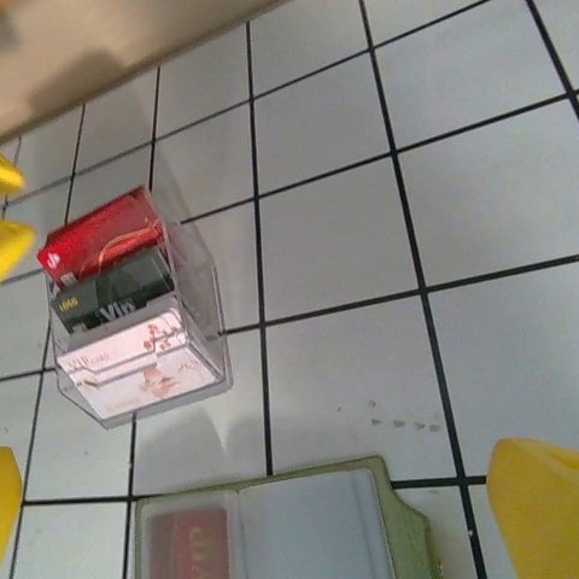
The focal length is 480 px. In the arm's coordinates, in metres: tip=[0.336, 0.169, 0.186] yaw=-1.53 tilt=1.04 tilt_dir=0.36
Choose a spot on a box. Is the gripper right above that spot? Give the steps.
Box: pixel (200, 296)
Going straight down, the gripper lands at: (422, 515)
Gap right in the picture ~ -0.109 m
Gap up in the picture ~ 0.134 m
Picture right, in the arm's axes = (cos(yaw), sin(yaw)) = (cos(-1.53), sin(-1.53)) = (0.041, -0.999)
Picture up, in the arm's axes = (-sin(yaw), cos(yaw)) = (0.999, 0.041)
Move = gap right * picture right + gap up * picture up = -0.109 * (0.041, -0.999) + 0.134 * (0.999, 0.041) = (0.129, 0.114) m
Goal = tip + move = (0.336, 0.169) + (0.129, 0.114) = (0.465, 0.283) m
Length of the move = sqrt(0.129**2 + 0.114**2) = 0.172 m
Lined up (within 0.02 m)? 0.172 >= 0.02, so no
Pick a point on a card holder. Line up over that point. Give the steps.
Card holder: pixel (132, 308)
Going straight down, the gripper lands at: (422, 515)
Gap right in the picture ~ -0.149 m
Gap up in the picture ~ 0.126 m
Picture right, in the arm's axes = (cos(yaw), sin(yaw)) = (cos(-1.53), sin(-1.53)) = (0.041, -0.999)
Picture up, in the arm's axes = (-sin(yaw), cos(yaw)) = (0.999, 0.041)
Move = gap right * picture right + gap up * picture up = -0.149 * (0.041, -0.999) + 0.126 * (0.999, 0.041) = (0.120, 0.154) m
Goal = tip + move = (0.336, 0.169) + (0.120, 0.154) = (0.456, 0.323) m
Length of the move = sqrt(0.120**2 + 0.154**2) = 0.195 m
Already lined up (within 0.02 m)? 0.195 >= 0.02, so no
